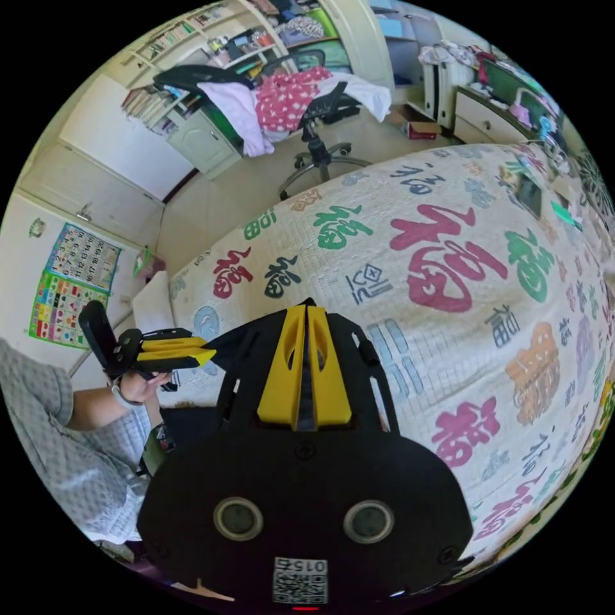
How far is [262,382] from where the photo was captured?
0.070m

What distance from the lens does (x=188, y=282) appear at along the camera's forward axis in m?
0.379

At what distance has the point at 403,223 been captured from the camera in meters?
0.253

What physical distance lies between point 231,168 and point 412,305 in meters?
1.853

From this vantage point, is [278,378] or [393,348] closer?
[278,378]

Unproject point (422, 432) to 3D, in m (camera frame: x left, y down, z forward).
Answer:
(-0.155, 0.162, 0.185)

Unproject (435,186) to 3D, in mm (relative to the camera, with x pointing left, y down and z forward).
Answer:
(-242, -243, 243)

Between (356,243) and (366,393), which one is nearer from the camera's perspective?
(366,393)

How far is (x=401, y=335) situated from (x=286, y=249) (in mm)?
234

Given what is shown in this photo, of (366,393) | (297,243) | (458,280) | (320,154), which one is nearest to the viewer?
(366,393)

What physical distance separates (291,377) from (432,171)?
0.449 metres

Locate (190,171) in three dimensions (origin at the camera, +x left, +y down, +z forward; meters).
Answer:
(1.511, -1.799, 1.562)

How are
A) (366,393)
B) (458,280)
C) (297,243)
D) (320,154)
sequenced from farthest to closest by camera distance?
1. (320,154)
2. (297,243)
3. (458,280)
4. (366,393)

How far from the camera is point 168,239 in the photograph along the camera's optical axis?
4.537ft

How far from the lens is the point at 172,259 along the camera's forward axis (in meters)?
1.256

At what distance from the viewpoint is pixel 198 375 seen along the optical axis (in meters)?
0.326

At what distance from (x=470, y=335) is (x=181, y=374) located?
0.553 meters

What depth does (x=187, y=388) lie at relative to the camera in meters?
0.332

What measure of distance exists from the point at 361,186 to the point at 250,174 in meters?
1.267

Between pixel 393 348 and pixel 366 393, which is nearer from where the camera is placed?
pixel 366 393

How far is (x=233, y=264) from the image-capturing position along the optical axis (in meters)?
0.341

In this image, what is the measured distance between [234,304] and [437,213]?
40.2 centimetres

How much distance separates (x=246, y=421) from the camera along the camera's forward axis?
0.056 m
